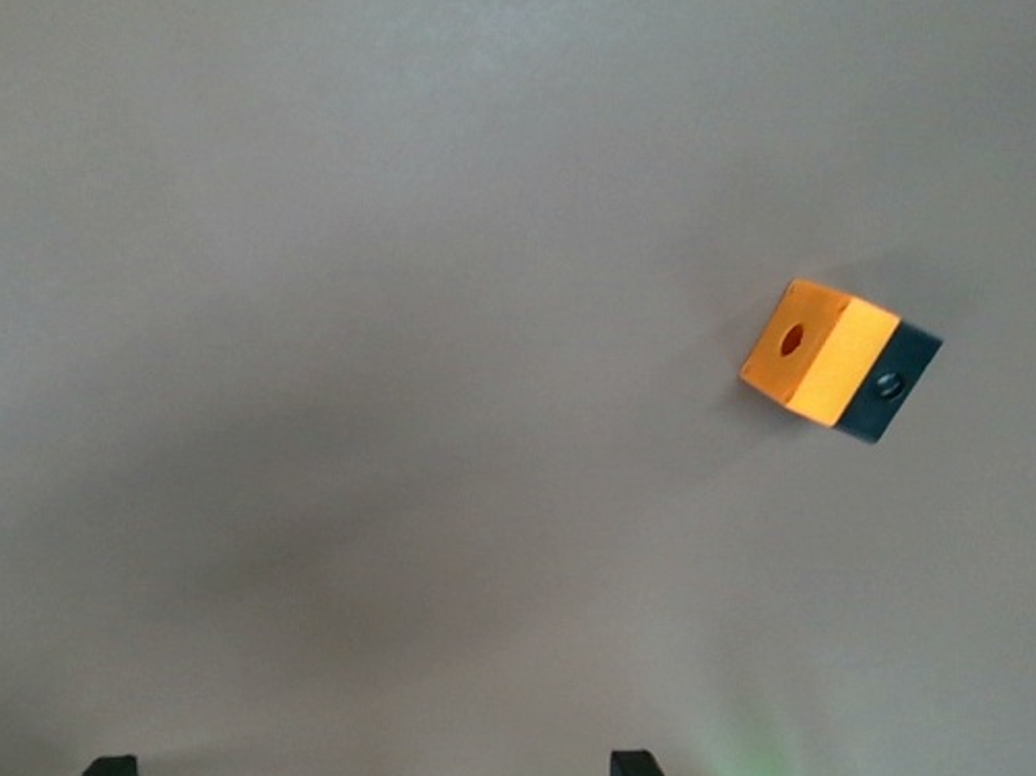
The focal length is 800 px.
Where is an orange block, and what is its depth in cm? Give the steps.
Position in the image: (824, 337)
Opposite edges: (786, 407), (849, 295)
Size in the image = sqrt((849 - 786)**2 + (407 - 295)**2) = 129 px
Actual size ~ 7.0 cm
Depth = focal length * actual size / size in the image = 800 * 7.0 / 129 = 43.4 cm
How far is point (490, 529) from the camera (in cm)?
57.4
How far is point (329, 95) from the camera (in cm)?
46.5
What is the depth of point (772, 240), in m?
0.504
